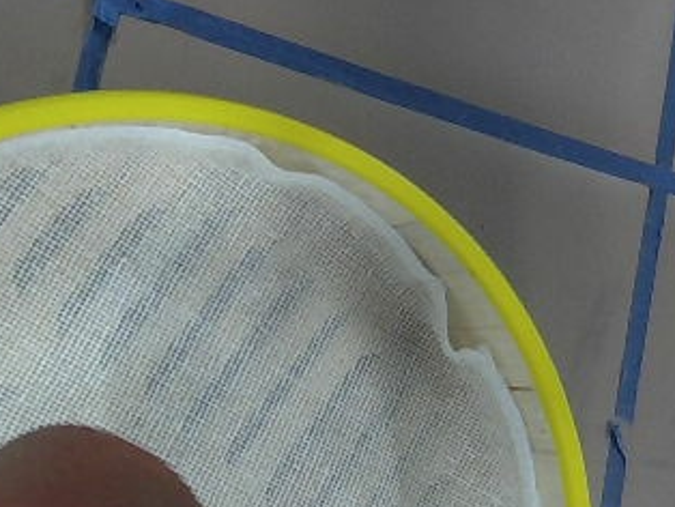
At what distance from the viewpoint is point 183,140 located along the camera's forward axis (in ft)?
0.85

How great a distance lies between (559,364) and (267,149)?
19.6 cm

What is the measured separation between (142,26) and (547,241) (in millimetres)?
180

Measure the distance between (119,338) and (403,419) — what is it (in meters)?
0.09

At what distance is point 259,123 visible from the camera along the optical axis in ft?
0.84

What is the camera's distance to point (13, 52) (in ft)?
1.06

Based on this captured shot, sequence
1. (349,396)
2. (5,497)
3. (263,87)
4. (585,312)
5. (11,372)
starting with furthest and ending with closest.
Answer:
(585,312) → (263,87) → (349,396) → (11,372) → (5,497)

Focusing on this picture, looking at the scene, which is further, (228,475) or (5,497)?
(228,475)

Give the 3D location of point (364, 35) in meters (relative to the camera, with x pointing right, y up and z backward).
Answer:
(0.010, 0.081, -0.382)

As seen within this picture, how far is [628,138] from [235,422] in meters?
0.23

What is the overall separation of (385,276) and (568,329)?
0.15 m

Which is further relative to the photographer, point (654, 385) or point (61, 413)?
point (654, 385)

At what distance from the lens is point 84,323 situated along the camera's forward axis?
0.28 meters

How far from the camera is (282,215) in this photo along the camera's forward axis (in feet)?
0.91

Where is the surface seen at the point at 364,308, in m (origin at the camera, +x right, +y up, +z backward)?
(0.008, -0.016, -0.286)

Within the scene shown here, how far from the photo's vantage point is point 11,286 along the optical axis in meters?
0.27

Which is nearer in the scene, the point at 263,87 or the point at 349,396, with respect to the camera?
the point at 349,396

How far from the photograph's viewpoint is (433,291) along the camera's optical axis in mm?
280

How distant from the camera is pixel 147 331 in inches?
11.00

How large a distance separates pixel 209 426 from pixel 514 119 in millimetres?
194

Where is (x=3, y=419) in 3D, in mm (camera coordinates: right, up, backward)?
(-93, -46, -270)

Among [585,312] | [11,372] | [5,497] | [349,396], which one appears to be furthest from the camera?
[585,312]

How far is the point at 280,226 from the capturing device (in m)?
0.28
